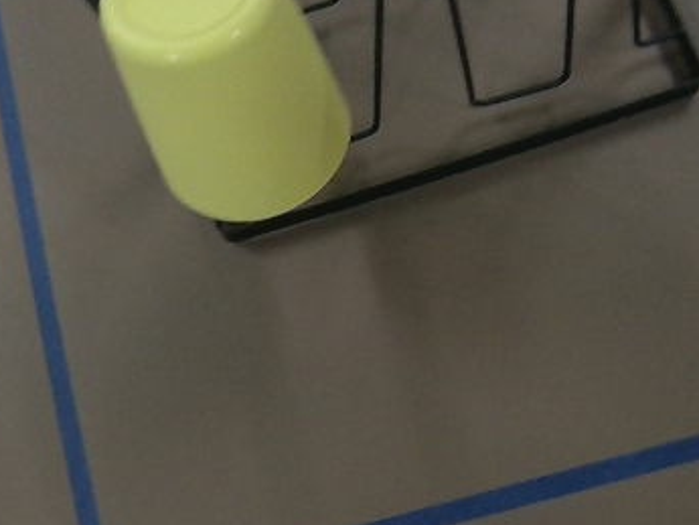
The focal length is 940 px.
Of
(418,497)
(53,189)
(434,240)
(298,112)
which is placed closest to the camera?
(298,112)

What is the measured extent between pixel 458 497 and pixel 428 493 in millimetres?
13

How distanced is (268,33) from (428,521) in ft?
0.705

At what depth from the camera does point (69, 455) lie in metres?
0.428

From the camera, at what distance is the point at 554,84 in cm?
42.7

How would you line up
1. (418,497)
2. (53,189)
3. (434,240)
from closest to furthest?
(418,497)
(434,240)
(53,189)

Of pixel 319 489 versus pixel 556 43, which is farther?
pixel 556 43

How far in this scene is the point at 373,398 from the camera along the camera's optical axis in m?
0.414

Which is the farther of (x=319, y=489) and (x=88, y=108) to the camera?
(x=88, y=108)

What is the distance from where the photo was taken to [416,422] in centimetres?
40.9

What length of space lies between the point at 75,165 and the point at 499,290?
216 millimetres

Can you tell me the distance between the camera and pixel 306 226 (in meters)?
0.441

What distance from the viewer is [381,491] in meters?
0.403

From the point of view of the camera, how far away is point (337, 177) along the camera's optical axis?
1.451 ft

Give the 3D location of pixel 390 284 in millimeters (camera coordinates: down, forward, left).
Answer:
(10, 427, -18)

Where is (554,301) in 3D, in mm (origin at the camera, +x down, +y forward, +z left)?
(17, 415, -90)

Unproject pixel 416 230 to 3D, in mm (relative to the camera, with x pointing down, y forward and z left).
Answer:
(-15, 432, -30)

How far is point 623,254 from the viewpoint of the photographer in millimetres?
416

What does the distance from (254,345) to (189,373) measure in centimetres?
3.3

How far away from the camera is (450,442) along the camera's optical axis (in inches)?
15.92

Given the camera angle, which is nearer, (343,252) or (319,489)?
(319,489)

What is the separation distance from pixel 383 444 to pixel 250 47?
190 millimetres

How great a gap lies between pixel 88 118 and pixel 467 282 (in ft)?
0.678
